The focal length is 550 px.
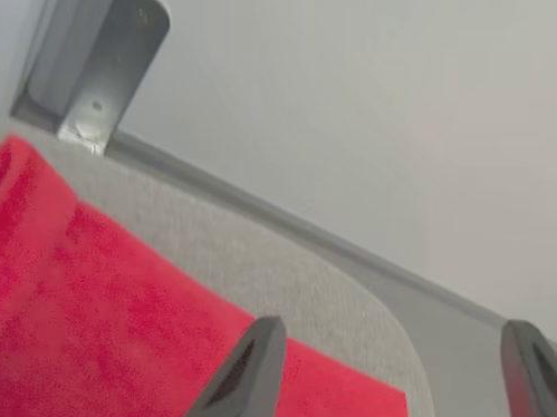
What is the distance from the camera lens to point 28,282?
166 millimetres

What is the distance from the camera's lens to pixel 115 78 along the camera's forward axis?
534 millimetres

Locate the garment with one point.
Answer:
[7,340]

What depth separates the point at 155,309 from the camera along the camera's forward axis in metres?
0.19

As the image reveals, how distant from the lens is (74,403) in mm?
158
